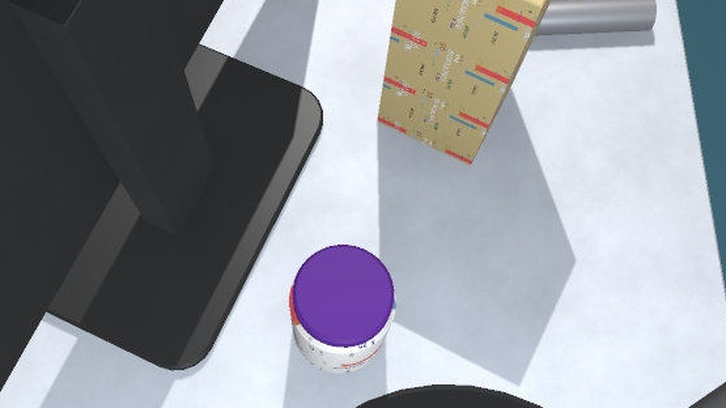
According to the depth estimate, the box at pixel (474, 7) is 0.44 m from the camera.
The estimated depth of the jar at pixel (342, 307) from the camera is 0.47 m.
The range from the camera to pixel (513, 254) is 0.59 m.
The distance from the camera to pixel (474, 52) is 0.48 m.
